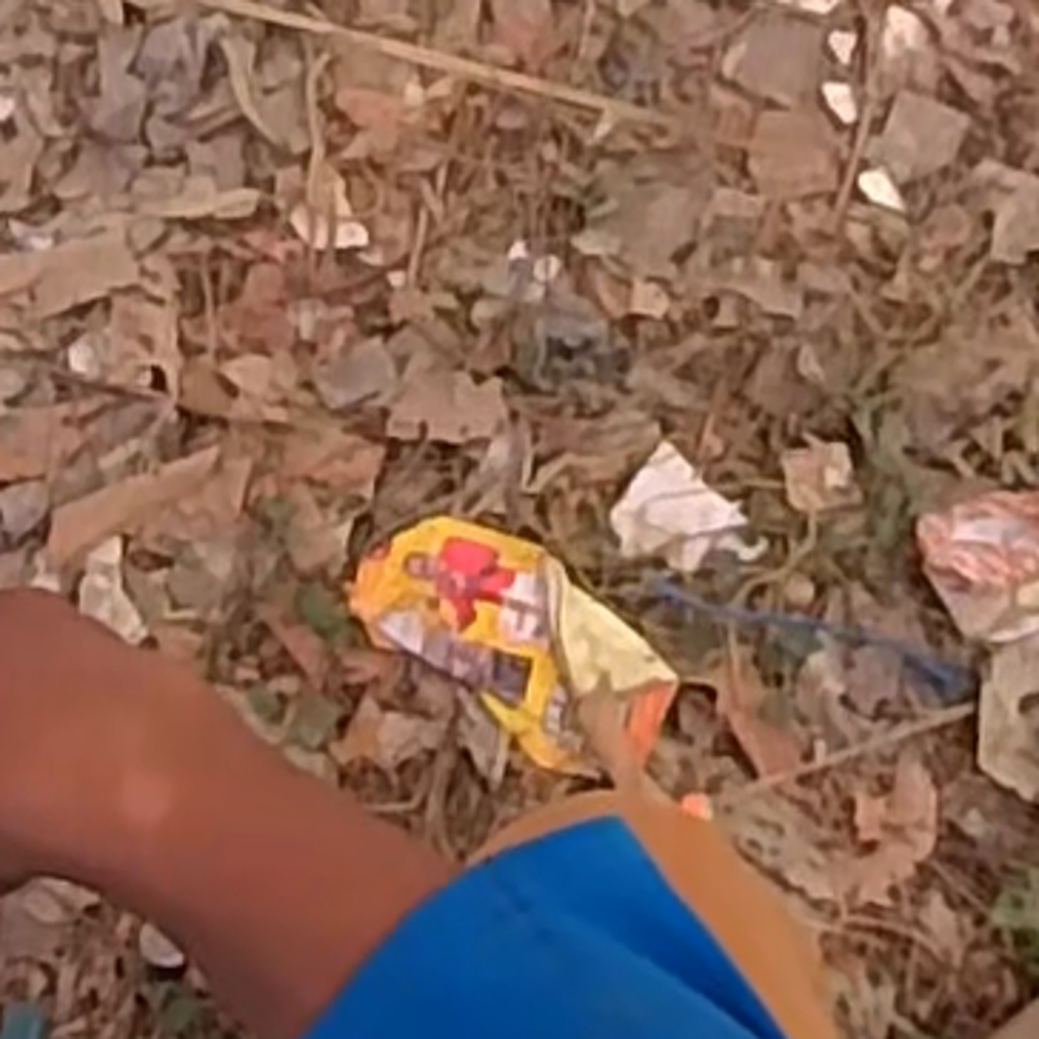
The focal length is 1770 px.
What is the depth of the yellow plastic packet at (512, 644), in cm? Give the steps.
Edges: (384, 542), (653, 748)
Real size: about 18.8 cm
Size in pixels = sqrt((653 - 384)^2 + (748 - 542)^2) = 339 px
Depth = focal length * real size / size in pixels = 1770 * 18.8 / 339 = 98.2 cm
